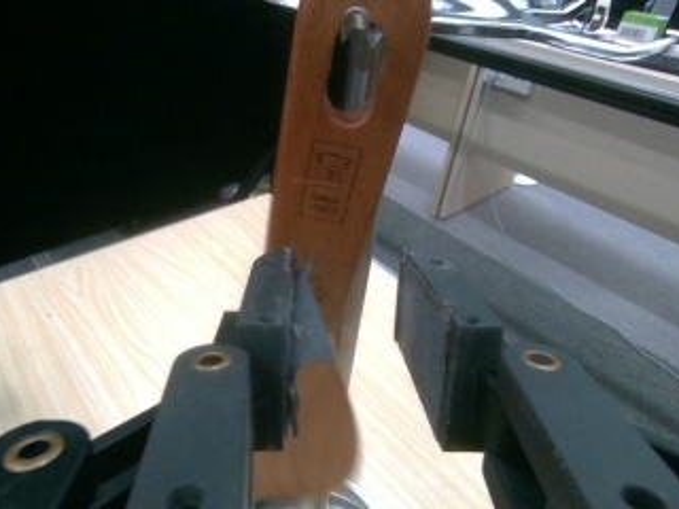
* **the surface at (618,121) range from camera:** 158.4 centimetres
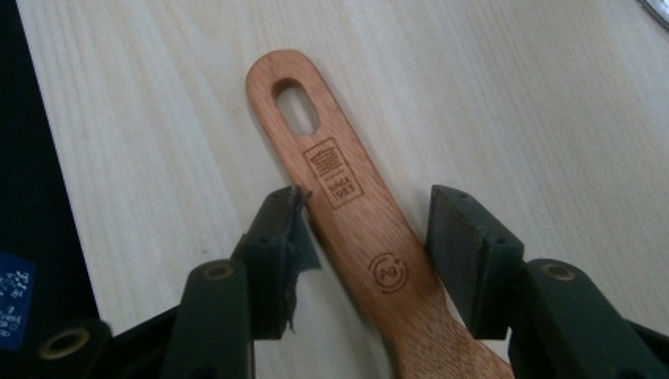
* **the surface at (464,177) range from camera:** 11.4 centimetres
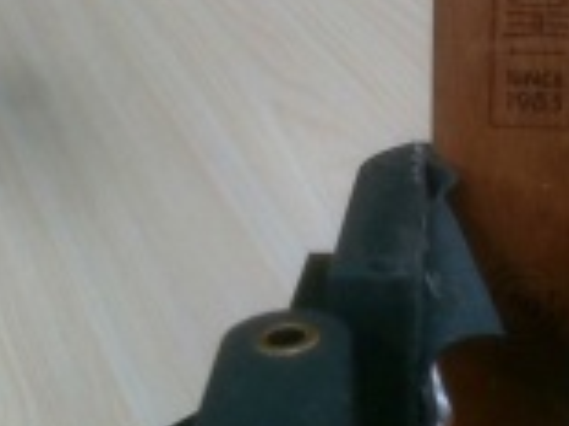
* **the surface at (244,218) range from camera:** 41.0 centimetres
